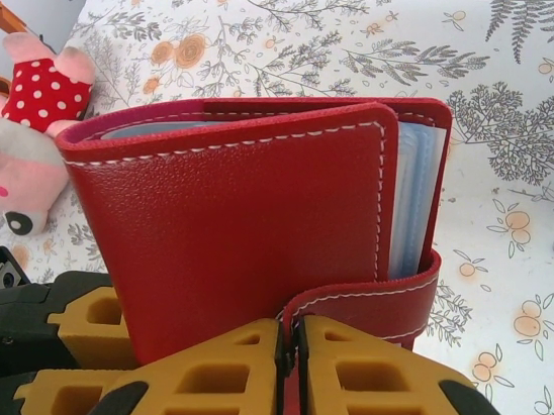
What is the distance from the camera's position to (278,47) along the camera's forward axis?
1.166ft

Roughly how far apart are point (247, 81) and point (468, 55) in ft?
0.612

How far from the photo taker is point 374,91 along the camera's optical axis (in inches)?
11.84

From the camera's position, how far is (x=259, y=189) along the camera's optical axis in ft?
0.248

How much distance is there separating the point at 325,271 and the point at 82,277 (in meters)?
0.088

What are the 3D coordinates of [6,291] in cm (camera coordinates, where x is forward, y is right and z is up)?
(12.6, -8.4, -2.6)

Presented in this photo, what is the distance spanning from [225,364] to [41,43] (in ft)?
1.598

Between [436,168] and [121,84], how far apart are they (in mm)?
436

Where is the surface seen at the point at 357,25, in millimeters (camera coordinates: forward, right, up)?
(322, 67, 151)

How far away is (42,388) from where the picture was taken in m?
0.102

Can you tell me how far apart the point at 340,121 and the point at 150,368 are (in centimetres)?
5.4

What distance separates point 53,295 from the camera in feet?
0.413

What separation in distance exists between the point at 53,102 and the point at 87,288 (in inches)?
14.35

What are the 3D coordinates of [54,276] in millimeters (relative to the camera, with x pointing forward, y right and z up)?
(424, -233, -72)

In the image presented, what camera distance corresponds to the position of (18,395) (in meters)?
0.100

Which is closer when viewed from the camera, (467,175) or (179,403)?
(179,403)

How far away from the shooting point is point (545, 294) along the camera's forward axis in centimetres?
22.2

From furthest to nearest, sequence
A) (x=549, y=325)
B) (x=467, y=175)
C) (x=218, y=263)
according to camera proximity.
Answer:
1. (x=467, y=175)
2. (x=549, y=325)
3. (x=218, y=263)

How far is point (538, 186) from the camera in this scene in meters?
0.235

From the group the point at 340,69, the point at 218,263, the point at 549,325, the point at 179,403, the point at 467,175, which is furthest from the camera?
the point at 340,69

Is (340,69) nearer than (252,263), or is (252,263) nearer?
(252,263)

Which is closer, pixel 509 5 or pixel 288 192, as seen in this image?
pixel 288 192

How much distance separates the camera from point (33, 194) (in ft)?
1.349
